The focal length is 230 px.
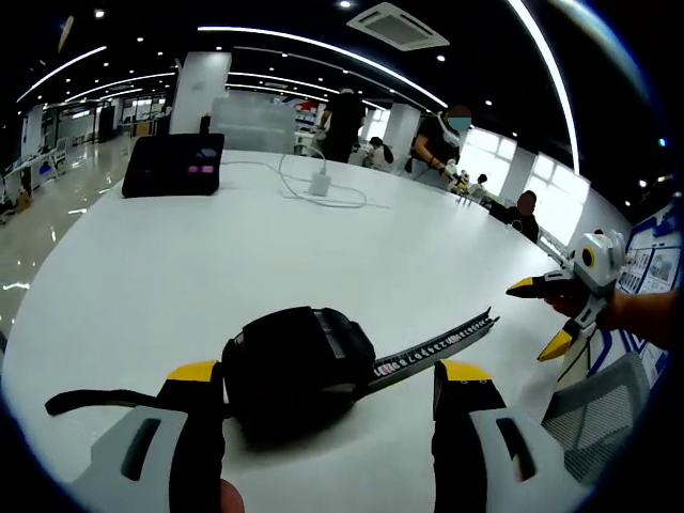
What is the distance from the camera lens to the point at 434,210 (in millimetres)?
816

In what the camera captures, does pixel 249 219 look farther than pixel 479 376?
Yes

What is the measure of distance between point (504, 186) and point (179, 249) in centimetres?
606.1

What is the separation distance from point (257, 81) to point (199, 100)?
2377 mm

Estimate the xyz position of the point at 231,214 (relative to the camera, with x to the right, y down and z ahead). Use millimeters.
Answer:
(-183, -81, 361)

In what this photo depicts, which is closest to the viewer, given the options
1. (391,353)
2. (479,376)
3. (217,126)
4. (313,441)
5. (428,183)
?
(479,376)

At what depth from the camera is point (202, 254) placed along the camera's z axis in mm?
253

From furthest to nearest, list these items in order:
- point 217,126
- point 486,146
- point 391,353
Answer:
point 486,146, point 217,126, point 391,353

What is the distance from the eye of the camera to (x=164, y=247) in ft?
0.79

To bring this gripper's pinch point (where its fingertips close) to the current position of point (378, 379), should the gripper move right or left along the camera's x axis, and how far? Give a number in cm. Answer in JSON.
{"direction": "right", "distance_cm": 3.1}

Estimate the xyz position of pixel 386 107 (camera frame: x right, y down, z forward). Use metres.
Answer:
(1.505, -4.590, 5.556)

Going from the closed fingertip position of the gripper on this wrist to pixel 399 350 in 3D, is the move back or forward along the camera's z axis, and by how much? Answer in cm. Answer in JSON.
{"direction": "forward", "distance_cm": 9.6}

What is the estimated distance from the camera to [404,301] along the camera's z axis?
281mm

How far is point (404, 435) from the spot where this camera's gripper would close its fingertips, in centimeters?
9.6

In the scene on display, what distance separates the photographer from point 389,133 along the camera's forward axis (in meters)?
5.52

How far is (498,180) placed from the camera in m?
4.27

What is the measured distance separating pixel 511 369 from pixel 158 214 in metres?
0.60

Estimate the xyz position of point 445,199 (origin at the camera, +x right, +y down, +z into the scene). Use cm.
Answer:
(64.1, -36.0, 119.1)

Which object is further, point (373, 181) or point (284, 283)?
point (373, 181)

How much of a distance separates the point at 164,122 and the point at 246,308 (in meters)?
5.22

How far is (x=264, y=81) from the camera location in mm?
4530

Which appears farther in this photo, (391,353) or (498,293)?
(498,293)

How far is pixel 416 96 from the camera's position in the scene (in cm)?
422.6

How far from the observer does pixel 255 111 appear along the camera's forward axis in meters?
0.91

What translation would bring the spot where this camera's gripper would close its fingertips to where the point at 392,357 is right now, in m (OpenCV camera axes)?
(0.048, 0.030, 0.073)

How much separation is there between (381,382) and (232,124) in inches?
46.25

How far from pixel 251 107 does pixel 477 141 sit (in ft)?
19.97
